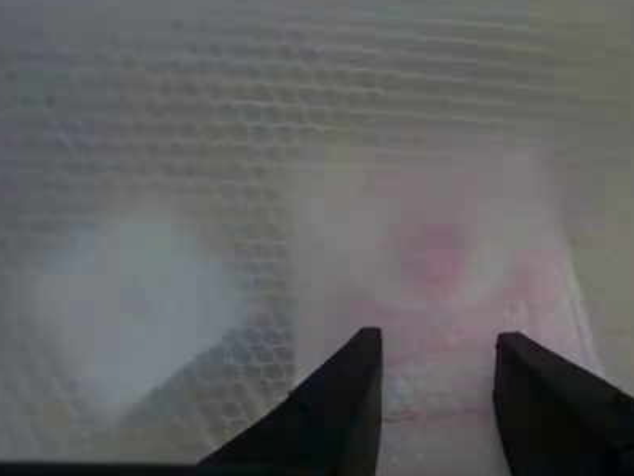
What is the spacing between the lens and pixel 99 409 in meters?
0.11

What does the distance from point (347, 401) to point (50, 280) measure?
0.08 meters

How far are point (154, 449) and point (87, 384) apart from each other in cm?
2.0

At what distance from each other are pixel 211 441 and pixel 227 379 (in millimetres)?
13

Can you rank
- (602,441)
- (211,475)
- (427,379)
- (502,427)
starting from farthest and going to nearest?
(427,379)
(502,427)
(602,441)
(211,475)

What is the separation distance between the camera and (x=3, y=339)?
0.12 meters

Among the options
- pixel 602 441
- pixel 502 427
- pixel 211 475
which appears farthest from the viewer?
pixel 502 427

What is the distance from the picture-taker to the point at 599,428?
0.188 feet

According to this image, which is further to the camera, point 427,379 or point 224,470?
point 427,379

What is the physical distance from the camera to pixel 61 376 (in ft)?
0.38

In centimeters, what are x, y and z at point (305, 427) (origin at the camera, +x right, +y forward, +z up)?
(-0.1, 6.4, -2.4)

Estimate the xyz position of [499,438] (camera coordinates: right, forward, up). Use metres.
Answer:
(0.039, 0.105, -0.043)

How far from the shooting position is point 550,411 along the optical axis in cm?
6.8

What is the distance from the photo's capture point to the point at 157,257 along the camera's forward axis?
4.73 inches

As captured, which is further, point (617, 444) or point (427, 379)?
point (427, 379)

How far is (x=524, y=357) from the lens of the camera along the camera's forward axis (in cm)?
8.1

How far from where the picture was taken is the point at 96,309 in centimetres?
11.8

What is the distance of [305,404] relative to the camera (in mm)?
70

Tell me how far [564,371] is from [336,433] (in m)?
0.04

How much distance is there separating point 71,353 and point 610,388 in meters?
0.10

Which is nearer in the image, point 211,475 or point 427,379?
point 211,475

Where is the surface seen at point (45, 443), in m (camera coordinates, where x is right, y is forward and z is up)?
(-0.055, 0.110, -0.042)
